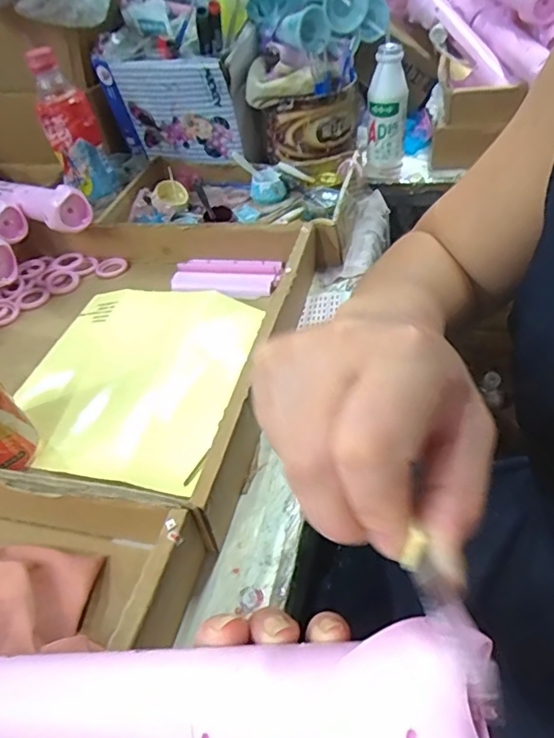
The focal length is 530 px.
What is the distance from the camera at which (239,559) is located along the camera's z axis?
0.35 meters

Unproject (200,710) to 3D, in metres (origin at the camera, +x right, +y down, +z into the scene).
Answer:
(-0.024, 0.106, 0.164)

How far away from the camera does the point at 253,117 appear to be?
0.69 meters

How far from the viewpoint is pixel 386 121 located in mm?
696

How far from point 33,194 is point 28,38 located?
196 mm

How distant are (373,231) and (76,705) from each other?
555mm

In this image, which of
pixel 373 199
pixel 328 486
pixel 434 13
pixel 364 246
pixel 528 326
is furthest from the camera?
pixel 434 13

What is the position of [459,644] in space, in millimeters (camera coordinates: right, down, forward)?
(50, 76, 145)

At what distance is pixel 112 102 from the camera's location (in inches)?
27.15

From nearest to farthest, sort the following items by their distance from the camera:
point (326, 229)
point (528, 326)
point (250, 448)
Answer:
point (528, 326) < point (250, 448) < point (326, 229)

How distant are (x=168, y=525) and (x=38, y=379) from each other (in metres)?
0.25

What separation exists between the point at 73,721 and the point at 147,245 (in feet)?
1.65

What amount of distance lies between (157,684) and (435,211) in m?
0.32

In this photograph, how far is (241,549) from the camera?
353 millimetres

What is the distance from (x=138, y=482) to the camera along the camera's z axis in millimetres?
390

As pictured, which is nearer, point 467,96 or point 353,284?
point 353,284

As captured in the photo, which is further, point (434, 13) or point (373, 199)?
point (434, 13)

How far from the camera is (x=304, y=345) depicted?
175 mm

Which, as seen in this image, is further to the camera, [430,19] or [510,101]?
[430,19]

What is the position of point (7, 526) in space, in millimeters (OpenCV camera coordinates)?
(-195, 114, 382)

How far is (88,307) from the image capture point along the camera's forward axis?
546 mm

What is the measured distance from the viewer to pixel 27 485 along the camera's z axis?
1.129ft
